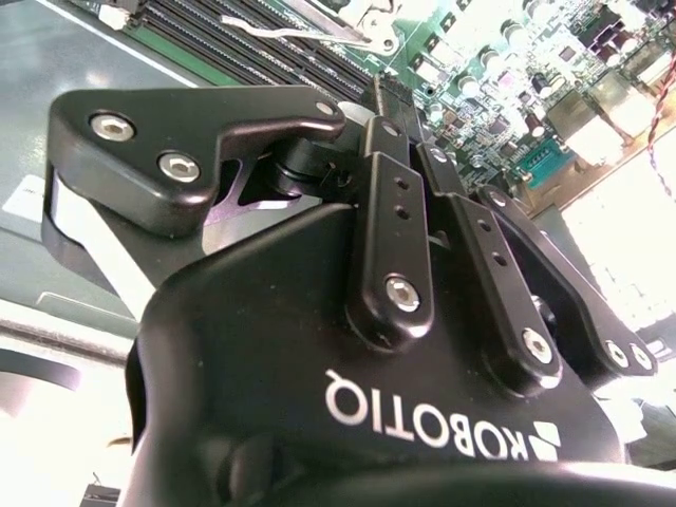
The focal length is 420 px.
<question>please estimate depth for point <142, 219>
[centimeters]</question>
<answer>The depth is 8.4 cm.</answer>
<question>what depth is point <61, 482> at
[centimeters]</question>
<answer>Somewhere near 27.2 cm.</answer>
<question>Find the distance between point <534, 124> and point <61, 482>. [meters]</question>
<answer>It's about 0.365 m.</answer>
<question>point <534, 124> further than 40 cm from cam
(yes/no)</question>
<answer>No</answer>
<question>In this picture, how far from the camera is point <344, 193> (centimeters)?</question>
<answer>12.3 cm.</answer>
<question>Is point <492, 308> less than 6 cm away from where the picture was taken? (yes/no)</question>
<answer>No</answer>
